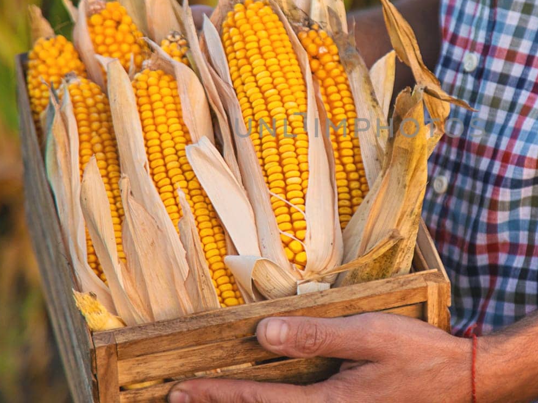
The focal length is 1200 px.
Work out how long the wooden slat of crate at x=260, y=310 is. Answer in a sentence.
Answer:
The longest side of the wooden slat of crate at x=260, y=310 is approximately 7.6 inches.
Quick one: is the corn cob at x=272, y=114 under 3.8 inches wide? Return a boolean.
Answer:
True
